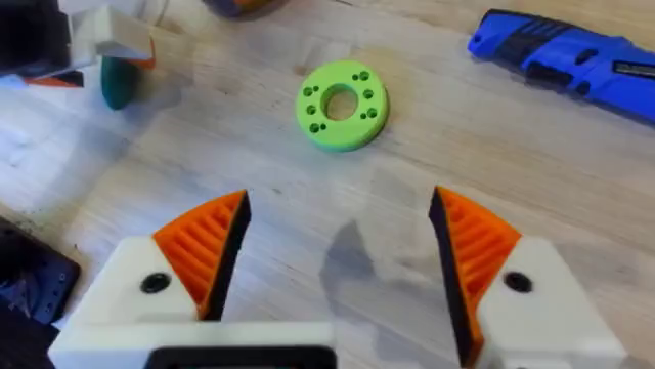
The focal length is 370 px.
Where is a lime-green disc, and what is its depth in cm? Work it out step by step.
Location: (344, 134)
Endpoints: (297, 105), (388, 105)
Span in pixels = 388 − 297 = 91 px
Real span ≈ 8.9 cm
Distance = focal length × real span / span in pixels = 370 × 8.9 / 91 = 36.2 cm
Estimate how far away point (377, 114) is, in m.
0.352
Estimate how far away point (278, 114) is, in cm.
39.7
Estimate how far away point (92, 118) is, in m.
0.455
